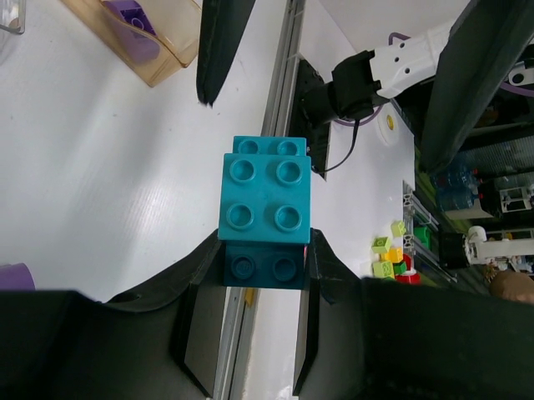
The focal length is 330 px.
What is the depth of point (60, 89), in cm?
29.3
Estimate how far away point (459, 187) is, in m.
4.126
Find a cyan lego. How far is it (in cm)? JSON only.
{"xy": [265, 192], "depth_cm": 11.6}
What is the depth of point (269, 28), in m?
0.557
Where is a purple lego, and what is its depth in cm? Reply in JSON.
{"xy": [142, 49], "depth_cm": 32.9}
